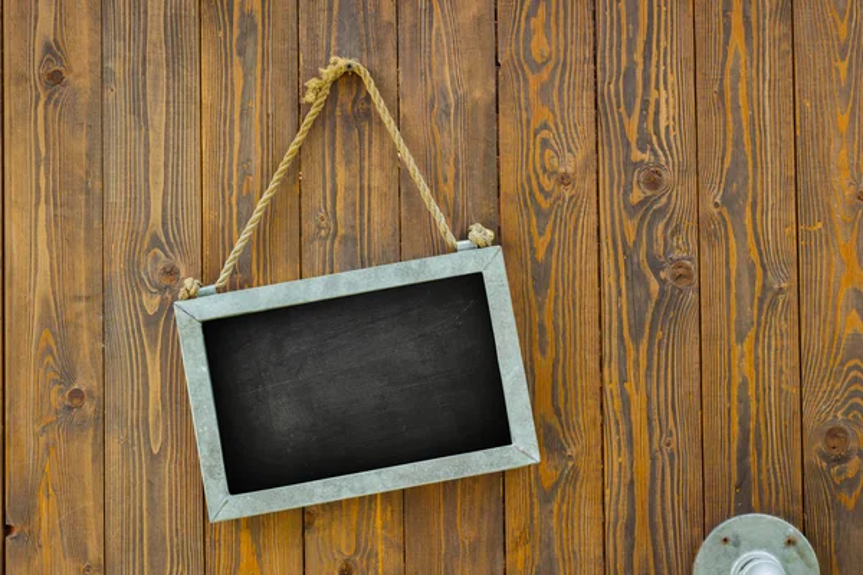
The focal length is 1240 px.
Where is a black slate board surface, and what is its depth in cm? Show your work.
Pixel: (355, 383)
Edge pixels: (217, 411), (496, 357)
Span in pixels = sqrt((496 - 217)**2 + (411 - 357)**2) = 284 px
Real span ~ 28.7 cm
Distance = focal length * real span / span in pixels = 1240 * 28.7 / 284 = 125.3 cm
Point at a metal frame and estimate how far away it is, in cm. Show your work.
Pixel: (341, 289)
Edge pixels: (192, 410), (519, 355)
Span in pixels = sqrt((519 - 192)**2 + (410 - 355)**2) = 332 px
Real span ~ 33.3 cm
Distance = focal length * real span / span in pixels = 1240 * 33.3 / 332 = 124.4 cm
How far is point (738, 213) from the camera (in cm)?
129.4
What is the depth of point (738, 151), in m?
1.294
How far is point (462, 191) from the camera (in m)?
1.297
